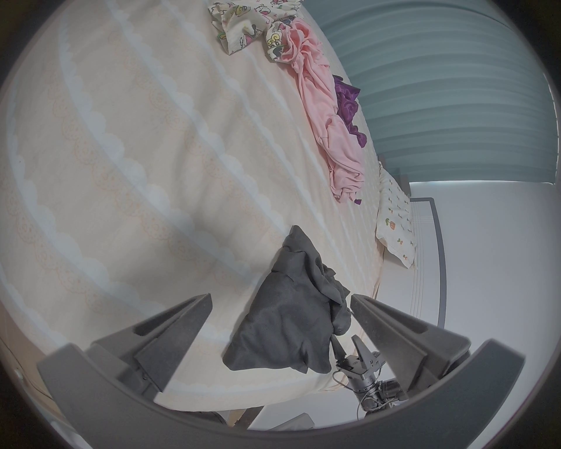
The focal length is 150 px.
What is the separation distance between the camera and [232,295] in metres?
0.152

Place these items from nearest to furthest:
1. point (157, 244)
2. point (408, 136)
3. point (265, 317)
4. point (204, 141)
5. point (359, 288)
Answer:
point (157, 244), point (204, 141), point (265, 317), point (359, 288), point (408, 136)

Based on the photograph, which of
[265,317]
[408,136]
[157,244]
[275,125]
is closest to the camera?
[157,244]

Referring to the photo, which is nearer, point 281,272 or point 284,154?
point 281,272

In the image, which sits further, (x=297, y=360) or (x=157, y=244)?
(x=297, y=360)

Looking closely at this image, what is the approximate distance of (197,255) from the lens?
0.127m

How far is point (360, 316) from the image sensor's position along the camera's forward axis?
0.076 meters

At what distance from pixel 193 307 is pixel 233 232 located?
93 mm

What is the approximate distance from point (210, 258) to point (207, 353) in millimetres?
106

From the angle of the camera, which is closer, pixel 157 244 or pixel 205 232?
pixel 157 244

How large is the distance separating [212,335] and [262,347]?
2.45 inches

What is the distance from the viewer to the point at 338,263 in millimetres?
360

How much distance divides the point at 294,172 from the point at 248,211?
105 millimetres

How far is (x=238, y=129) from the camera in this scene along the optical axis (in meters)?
0.154

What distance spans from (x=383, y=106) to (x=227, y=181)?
1534 mm

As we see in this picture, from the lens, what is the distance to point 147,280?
0.093 meters

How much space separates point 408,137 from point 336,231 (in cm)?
145.9

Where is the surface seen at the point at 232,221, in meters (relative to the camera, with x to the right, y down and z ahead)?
(-0.050, -0.004, 0.154)

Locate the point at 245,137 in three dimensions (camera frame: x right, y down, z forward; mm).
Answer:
(-40, -102, 161)

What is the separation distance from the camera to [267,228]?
18.9 cm

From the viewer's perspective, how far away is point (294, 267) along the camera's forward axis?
0.610 ft

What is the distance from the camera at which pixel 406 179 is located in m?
1.226

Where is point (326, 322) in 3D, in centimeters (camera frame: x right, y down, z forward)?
(9.2, 19.1, 25.7)
